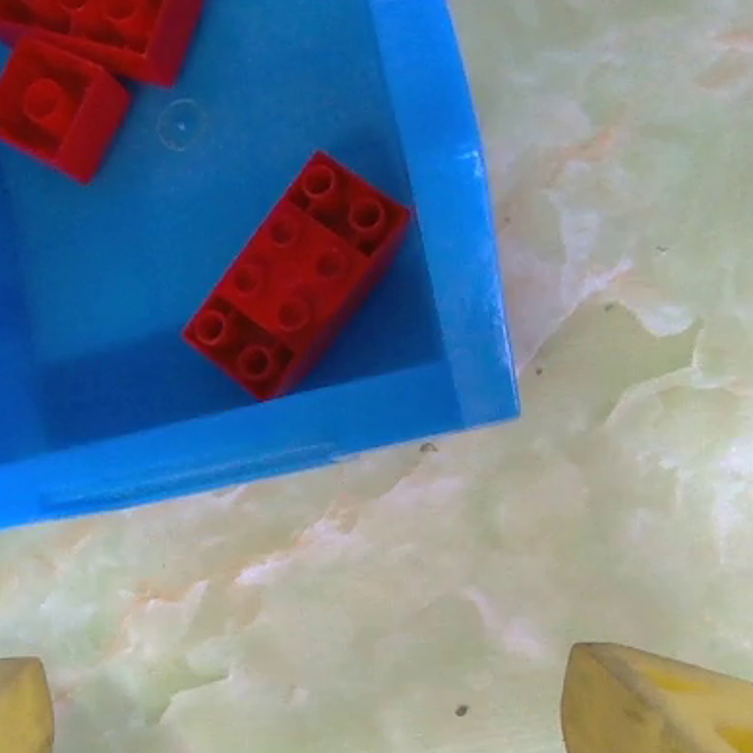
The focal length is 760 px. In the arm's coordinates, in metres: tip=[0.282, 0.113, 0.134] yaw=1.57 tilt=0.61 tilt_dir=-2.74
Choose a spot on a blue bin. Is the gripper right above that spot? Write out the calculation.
Blue bin: pixel (442, 159)
Where the gripper would land: (423, 571)
Error right in the picture ≈ 0.019 m
Error up in the picture ≈ 0.069 m
Picture right, in the arm's axes = (cos(yaw), sin(yaw)) = (cos(1.57), sin(1.57)) = (0.001, 1.000)
Picture up, in the arm's axes = (-sin(yaw), cos(yaw)) = (-1.000, 0.001)
Move = error right * picture right + error up * picture up = 0.019 * (0.001, 1.000) + 0.069 * (-1.000, 0.001) = (-0.069, 0.019) m
New position = tip + move = (0.282, 0.113) + (-0.069, 0.019) = (0.213, 0.132) m
Distance to move = sqrt((-0.069)^2 + 0.019^2) = 0.072 m
Lined up (within 0.02 m)? 0.072 >= 0.02, so no
